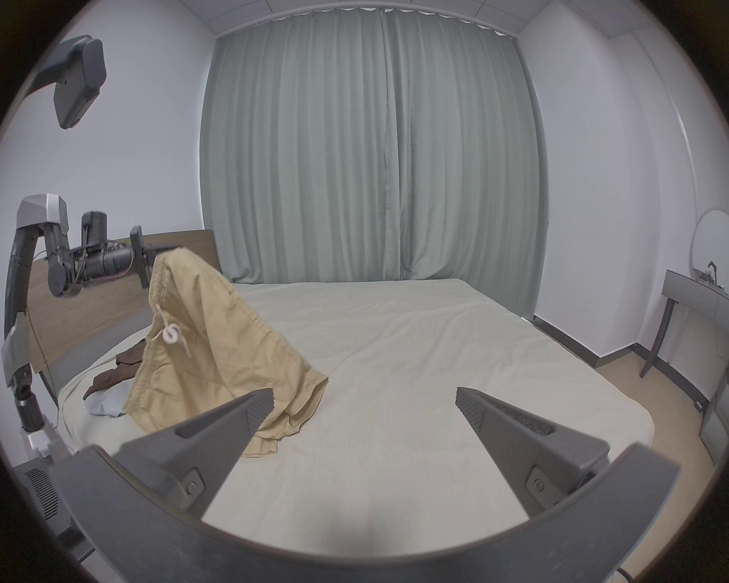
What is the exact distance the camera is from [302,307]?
0.99 m

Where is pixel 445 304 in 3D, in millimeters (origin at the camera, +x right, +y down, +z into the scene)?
(425, 62, 980)

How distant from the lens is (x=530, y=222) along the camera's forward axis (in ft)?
4.02

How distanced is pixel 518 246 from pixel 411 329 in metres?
1.29

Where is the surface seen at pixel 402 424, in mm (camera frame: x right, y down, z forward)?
(79, 269, 349)

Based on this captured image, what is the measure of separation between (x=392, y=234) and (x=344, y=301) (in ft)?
2.02

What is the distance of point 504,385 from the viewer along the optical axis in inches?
16.10

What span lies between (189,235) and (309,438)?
1.54m

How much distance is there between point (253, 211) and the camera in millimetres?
1331

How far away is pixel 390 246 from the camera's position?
1.38 metres

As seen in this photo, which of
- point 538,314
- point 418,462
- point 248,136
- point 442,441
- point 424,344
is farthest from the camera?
point 538,314

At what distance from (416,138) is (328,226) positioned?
891mm

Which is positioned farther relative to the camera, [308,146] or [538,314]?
[538,314]

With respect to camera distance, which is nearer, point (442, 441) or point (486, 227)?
point (442, 441)

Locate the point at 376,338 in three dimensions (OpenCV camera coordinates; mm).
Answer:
(44, 164, 687)

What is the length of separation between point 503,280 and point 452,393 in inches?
54.75

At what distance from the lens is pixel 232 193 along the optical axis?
4.056 feet

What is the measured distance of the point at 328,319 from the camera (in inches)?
33.44

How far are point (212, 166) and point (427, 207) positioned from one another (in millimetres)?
1677

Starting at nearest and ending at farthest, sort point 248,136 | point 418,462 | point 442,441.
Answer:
point 418,462 → point 442,441 → point 248,136

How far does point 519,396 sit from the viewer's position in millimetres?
366

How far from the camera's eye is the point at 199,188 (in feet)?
3.94
